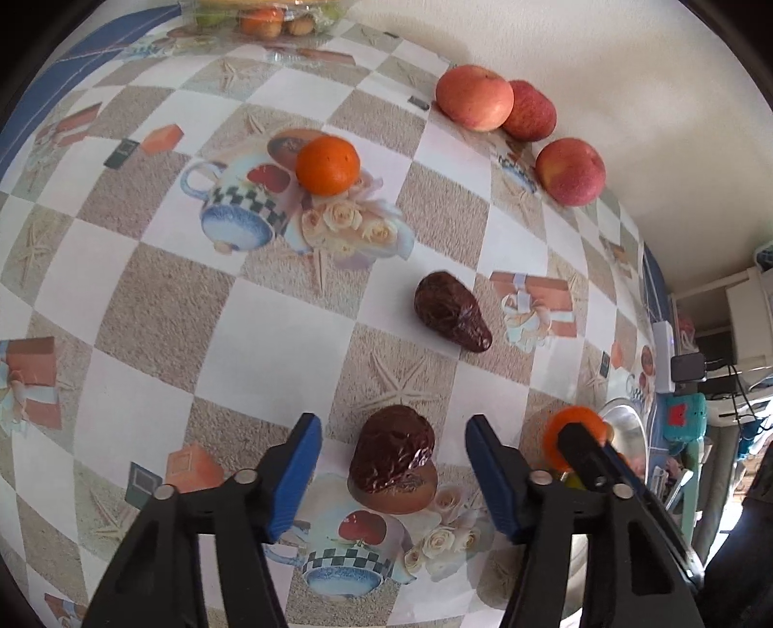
How about the dark wrinkled fruit seen at x=444, y=304, does it exceed 60 mm across?

Nope.

Tell me how far into the scene the small orange seen at x=328, y=162 sits, measured from the camera. Use millimeters. Roughly is fine. Tell me briefly.

The z-distance from the camera to the small orange seen at x=328, y=162 is 130 mm.

